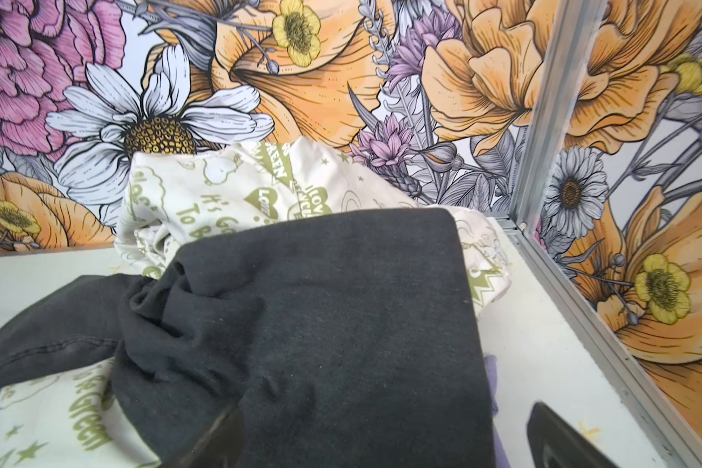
Is the black garment at 312,320 to the left or right of the cream printed cloth at 65,446 in the image?

Right

If the robot picked up the black garment at 312,320, which way would it have to carry it in the image to reach the cream printed cloth at 65,446, down or up?

Down

Is a 70 millimeters forward movement of the gripper going to overshoot the cream printed cloth at 65,446 with the fingertips? (Y/N)

Y

